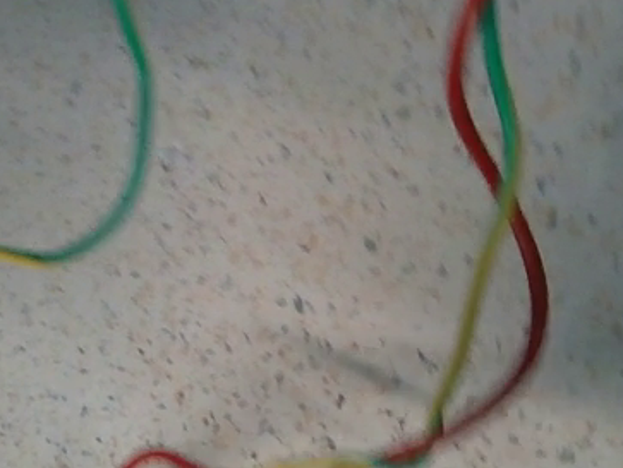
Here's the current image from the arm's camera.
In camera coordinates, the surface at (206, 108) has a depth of 22.0cm.
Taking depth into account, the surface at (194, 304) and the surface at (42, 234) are 8.7cm apart.
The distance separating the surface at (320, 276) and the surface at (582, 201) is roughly 6.7cm.
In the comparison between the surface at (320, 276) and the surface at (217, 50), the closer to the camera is the surface at (320, 276).
